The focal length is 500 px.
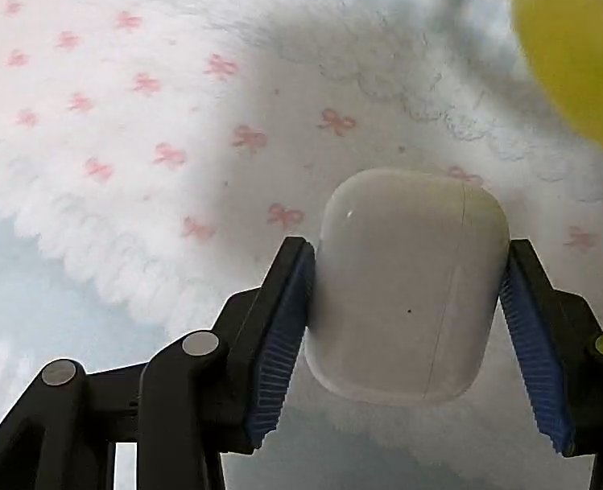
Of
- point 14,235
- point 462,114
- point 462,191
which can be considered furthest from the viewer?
point 14,235

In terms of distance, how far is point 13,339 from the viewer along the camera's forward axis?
23.7 centimetres

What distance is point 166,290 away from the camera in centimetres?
21.9

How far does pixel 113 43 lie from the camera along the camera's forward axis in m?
0.22

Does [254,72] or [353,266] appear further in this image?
[254,72]

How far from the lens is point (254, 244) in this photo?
210 mm

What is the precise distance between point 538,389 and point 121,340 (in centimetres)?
19.4

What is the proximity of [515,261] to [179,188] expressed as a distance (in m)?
0.15

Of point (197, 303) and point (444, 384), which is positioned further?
point (197, 303)

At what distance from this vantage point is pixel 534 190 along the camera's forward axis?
0.623 ft

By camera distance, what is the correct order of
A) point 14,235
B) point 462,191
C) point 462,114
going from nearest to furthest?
point 462,191 → point 462,114 → point 14,235

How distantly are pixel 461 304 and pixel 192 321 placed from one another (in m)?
0.14

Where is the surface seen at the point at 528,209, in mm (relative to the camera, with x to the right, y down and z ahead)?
(94, -13, 191)

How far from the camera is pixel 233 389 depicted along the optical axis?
7.6 centimetres

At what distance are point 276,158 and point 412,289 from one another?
0.12 meters

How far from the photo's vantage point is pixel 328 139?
0.667 feet

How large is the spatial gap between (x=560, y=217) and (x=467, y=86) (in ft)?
0.23

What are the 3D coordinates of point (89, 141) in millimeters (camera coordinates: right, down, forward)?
(-105, -44, 223)

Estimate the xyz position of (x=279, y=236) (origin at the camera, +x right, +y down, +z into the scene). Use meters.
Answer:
(-0.009, -0.004, 0.208)

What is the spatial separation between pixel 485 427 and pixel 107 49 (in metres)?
0.25

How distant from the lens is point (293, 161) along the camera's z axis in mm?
206

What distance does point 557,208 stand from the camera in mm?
188

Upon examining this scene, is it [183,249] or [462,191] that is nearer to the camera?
[462,191]
